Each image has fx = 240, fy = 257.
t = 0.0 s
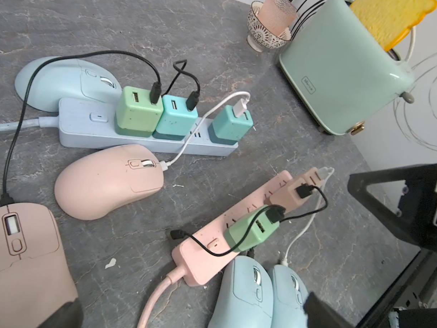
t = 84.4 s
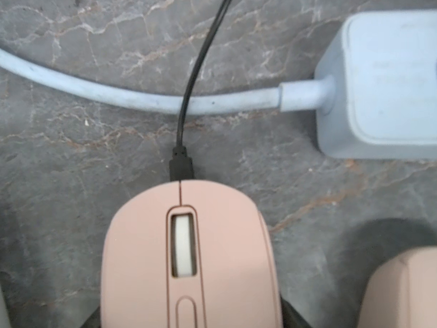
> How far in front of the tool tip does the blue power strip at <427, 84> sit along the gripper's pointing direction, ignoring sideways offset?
Approximately 2.0 centimeters
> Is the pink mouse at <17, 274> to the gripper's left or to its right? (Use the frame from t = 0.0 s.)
Left
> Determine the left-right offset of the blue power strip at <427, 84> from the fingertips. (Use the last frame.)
Right by 7.6 centimeters
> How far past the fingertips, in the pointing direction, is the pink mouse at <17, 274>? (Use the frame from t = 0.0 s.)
Approximately 5.8 centimeters
